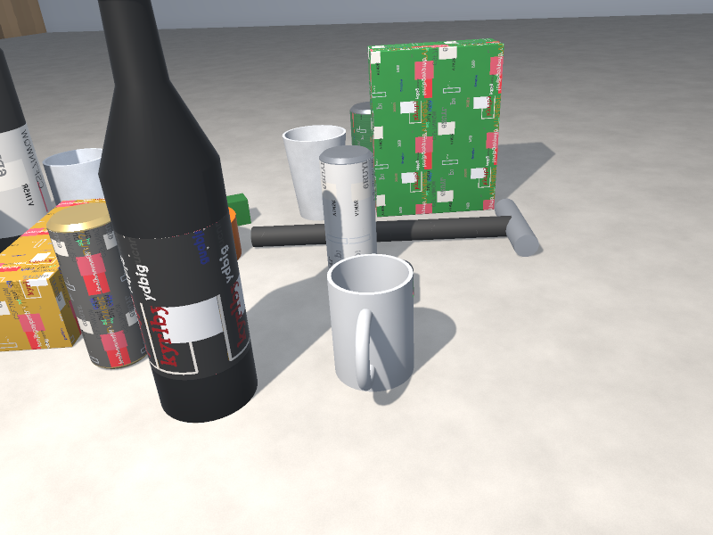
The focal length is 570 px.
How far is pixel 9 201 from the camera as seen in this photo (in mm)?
642

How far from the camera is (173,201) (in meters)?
0.35

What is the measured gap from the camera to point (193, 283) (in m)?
0.37

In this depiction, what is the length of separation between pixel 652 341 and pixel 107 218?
0.45m

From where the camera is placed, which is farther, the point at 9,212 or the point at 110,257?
the point at 9,212

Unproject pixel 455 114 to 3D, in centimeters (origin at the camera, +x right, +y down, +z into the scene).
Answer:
(12.1, -18.6, 69.4)

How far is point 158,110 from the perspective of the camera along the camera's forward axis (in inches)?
13.29

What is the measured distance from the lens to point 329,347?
49.9cm

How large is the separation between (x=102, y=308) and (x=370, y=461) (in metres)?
0.24

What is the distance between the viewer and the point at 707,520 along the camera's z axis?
329 mm

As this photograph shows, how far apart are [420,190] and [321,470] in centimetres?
44.2

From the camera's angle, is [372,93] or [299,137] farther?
[299,137]

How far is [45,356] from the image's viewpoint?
51.1 centimetres

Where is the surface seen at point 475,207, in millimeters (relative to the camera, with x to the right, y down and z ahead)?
(156, -79, 751)

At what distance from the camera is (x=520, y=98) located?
1343mm

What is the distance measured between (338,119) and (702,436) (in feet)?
3.34

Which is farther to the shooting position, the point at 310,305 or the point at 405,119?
the point at 405,119
